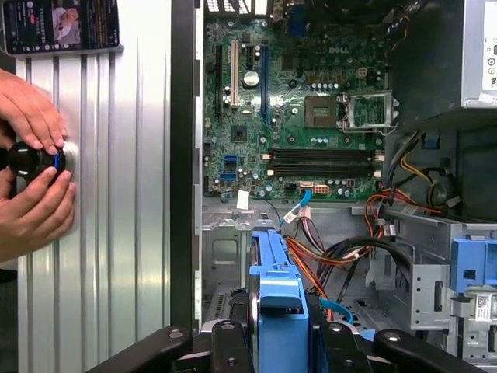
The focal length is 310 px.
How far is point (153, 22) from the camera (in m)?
0.43
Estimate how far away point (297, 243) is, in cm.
38.0
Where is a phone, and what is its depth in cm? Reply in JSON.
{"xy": [39, 26], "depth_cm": 42.1}
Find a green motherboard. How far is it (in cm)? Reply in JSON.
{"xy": [275, 141], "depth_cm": 41.7}
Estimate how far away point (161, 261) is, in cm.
44.2
